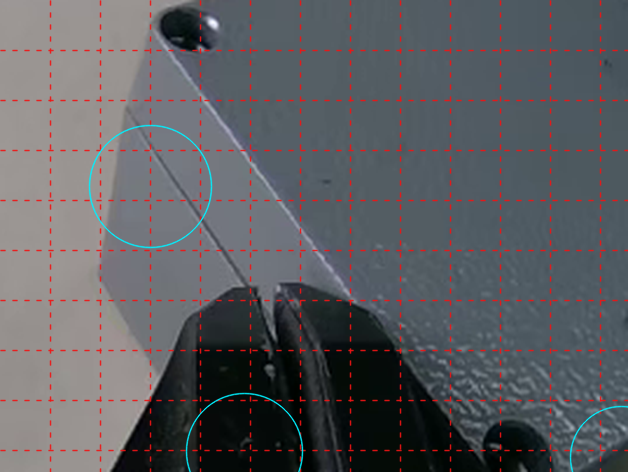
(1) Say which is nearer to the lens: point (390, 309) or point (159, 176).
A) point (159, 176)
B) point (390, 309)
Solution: B
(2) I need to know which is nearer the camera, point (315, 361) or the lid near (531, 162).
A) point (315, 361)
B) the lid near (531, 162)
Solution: A
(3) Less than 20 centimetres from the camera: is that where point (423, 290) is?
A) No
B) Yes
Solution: B
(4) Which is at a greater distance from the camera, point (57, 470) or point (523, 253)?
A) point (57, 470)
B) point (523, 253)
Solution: A
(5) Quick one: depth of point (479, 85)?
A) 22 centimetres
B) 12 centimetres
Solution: B
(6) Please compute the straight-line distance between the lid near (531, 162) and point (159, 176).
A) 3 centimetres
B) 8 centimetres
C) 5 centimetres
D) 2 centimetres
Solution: C
